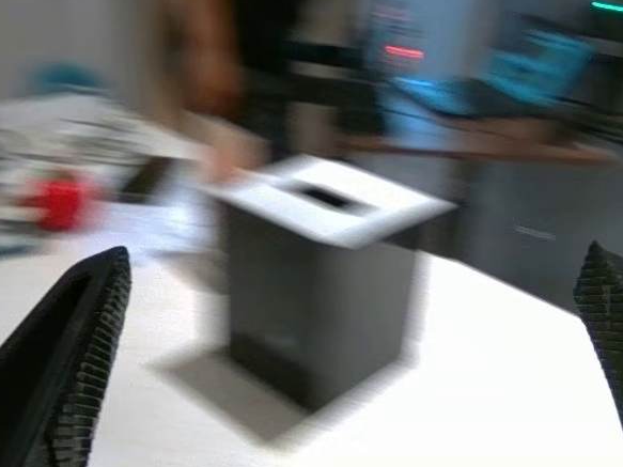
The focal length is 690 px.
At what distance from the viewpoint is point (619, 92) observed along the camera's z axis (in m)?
1.40

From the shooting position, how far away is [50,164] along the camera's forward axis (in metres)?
1.05

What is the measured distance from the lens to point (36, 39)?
2290 mm

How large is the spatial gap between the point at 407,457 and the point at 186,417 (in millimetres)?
176

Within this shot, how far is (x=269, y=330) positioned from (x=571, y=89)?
4.037 ft

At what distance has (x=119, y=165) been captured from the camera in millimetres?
1058

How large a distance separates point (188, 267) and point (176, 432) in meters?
0.28

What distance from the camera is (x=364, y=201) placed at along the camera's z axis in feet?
1.77

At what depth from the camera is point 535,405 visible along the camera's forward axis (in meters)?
0.57

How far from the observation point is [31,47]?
2282 millimetres

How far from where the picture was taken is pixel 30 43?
7.473ft

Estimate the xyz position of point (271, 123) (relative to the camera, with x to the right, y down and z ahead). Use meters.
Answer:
(-0.078, -0.206, 1.327)

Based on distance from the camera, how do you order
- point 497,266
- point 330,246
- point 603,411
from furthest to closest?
point 497,266, point 603,411, point 330,246

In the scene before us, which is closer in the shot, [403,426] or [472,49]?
[403,426]

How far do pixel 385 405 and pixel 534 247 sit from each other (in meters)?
1.35

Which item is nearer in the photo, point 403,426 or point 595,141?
point 403,426

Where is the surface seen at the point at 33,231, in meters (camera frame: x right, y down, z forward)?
(-0.337, -0.001, 0.822)

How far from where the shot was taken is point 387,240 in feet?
1.70

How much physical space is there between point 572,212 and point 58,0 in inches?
68.50

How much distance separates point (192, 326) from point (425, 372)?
226 millimetres

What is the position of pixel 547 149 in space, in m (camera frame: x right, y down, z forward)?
(0.455, -0.161, 1.353)

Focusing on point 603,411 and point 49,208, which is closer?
point 603,411

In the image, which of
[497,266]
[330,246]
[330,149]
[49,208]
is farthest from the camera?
[497,266]
